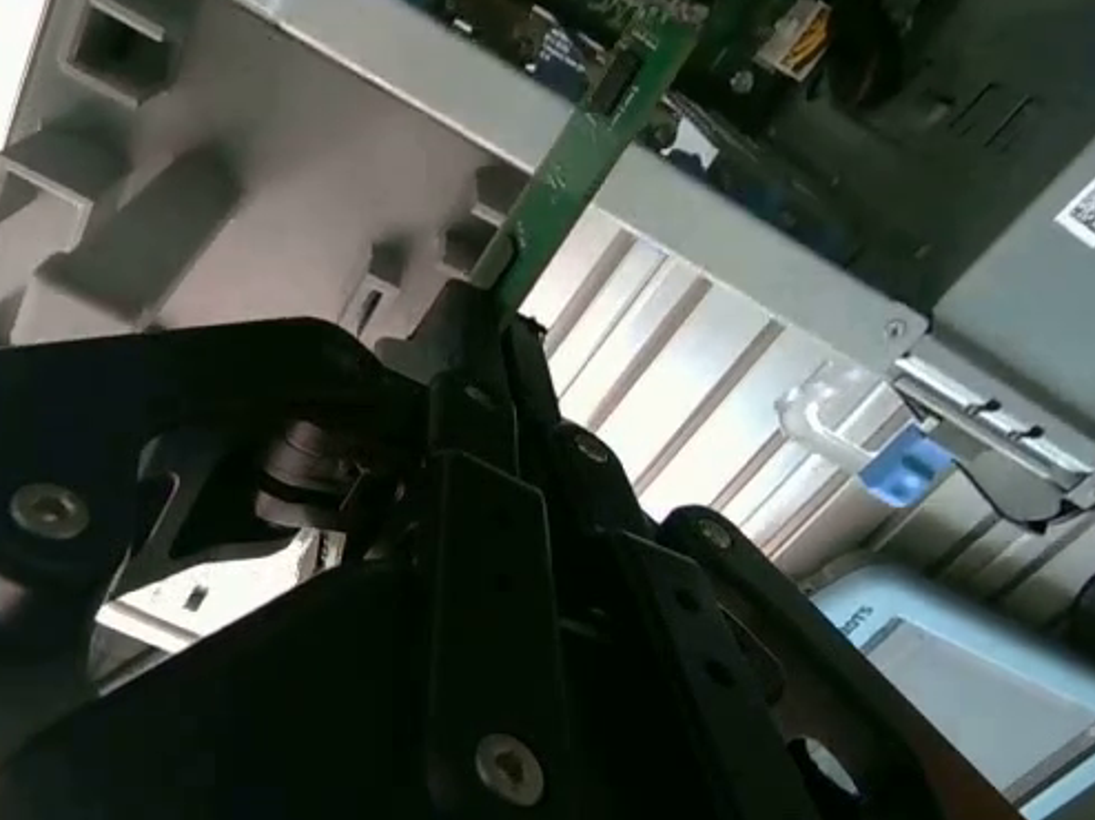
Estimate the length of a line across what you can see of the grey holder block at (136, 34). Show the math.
Real size ≈ 4.0 cm
Opposite edges: (82, 10), (181, 55)
Size in the image = √((181 - 82)² + (55 - 10)²) = 109 px
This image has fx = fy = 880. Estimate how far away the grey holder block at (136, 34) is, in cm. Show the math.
Depth = focal length · real size / size in the image = 880 · 4.0 / 109 = 32.3 cm
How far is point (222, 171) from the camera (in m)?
0.354
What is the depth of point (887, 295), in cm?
19.5
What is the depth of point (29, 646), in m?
0.071
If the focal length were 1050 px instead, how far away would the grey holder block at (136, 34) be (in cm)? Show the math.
Depth = focal length · real size / size in the image = 1050 · 4.0 / 109 = 38.5 cm
